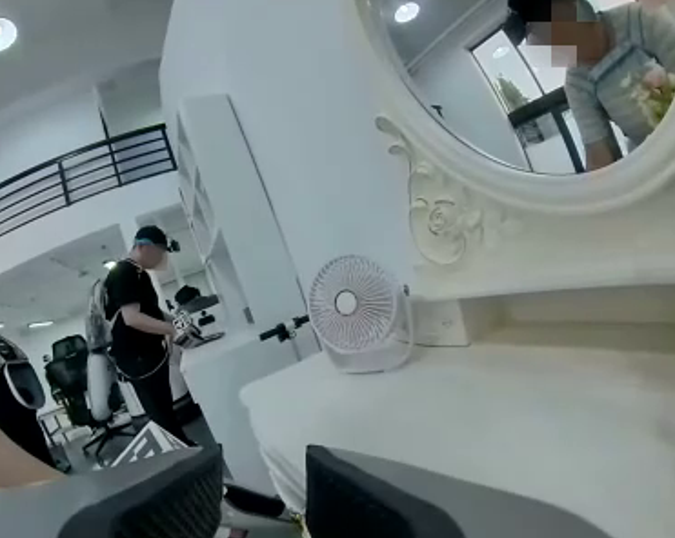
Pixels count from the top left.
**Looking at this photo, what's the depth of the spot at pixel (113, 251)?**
About 116.8in

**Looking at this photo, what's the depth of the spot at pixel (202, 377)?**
About 37.8in

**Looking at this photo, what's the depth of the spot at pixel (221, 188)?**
About 42.7in

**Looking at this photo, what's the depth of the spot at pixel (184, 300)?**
About 94.5in

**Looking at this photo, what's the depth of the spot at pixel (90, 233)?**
About 94.6in

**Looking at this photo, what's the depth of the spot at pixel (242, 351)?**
About 41.3in

